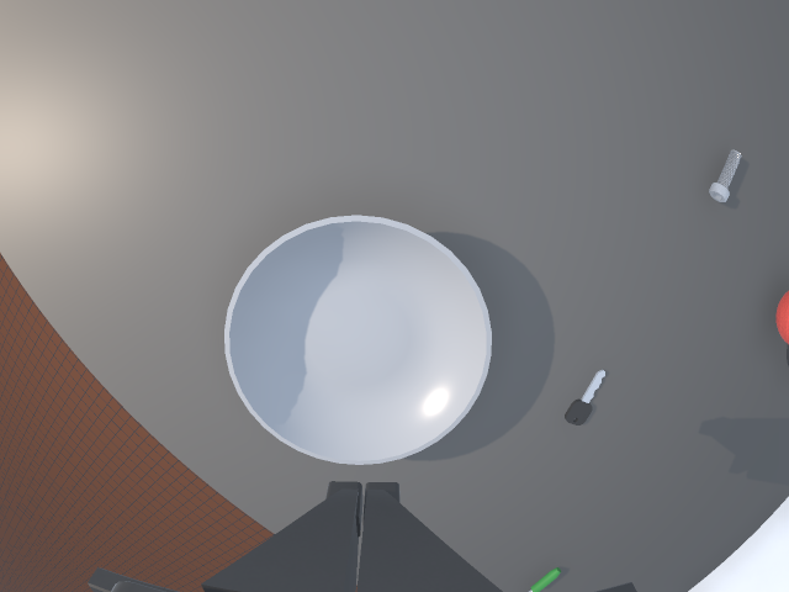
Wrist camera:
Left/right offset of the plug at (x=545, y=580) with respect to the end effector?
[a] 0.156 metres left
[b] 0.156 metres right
b
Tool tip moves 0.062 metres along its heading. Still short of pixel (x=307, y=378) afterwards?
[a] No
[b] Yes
b
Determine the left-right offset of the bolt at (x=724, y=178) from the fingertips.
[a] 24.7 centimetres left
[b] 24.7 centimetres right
b
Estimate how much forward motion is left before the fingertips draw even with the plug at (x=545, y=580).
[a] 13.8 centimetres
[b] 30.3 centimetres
a
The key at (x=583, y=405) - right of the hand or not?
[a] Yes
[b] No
a
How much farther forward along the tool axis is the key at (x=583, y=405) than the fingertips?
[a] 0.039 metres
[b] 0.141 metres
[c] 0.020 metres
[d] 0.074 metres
b
